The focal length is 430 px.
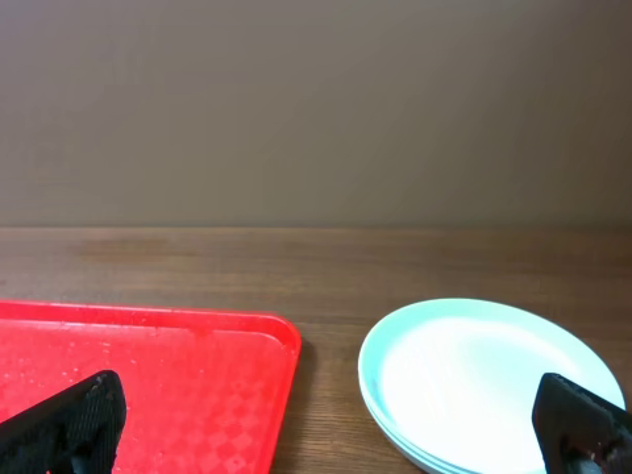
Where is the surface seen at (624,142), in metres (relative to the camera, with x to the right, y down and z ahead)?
(0.409, -0.125, 0.547)

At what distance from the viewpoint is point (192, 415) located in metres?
0.32

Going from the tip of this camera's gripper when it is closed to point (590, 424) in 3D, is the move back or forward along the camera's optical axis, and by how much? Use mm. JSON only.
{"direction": "back", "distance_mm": 21}

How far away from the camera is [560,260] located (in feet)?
1.69

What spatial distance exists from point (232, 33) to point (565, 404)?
0.56 metres

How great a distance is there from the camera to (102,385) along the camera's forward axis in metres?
0.09

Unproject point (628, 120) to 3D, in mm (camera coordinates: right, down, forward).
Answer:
(406, -151, 536)

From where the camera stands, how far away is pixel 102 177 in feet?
2.08

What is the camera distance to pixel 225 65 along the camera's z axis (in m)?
0.55

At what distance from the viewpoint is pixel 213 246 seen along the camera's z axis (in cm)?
58.8

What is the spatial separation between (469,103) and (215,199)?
0.38m

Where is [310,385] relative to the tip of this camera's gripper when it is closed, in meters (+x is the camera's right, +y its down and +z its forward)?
(-0.007, 0.086, 0.253)

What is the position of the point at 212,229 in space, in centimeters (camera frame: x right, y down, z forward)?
(-15.3, -1.1, 64.0)

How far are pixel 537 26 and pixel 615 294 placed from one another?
0.32 m

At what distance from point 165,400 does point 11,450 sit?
30.1cm

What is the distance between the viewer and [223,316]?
0.42m

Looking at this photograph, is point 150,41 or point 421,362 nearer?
point 421,362

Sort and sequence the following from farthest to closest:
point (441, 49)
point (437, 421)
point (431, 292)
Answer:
point (441, 49), point (431, 292), point (437, 421)

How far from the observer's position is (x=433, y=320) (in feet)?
1.27

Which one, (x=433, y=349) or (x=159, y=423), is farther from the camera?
(x=433, y=349)

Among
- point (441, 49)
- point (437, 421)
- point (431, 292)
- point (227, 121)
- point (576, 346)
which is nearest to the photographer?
point (437, 421)

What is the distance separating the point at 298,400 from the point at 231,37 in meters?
0.44

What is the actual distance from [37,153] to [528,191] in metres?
0.70

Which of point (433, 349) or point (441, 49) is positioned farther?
point (441, 49)

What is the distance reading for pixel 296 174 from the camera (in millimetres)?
606

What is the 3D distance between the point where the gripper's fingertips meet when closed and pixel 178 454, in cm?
25.0

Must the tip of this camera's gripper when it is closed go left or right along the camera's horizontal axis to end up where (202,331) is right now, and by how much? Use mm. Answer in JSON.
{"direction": "left", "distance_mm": 112}
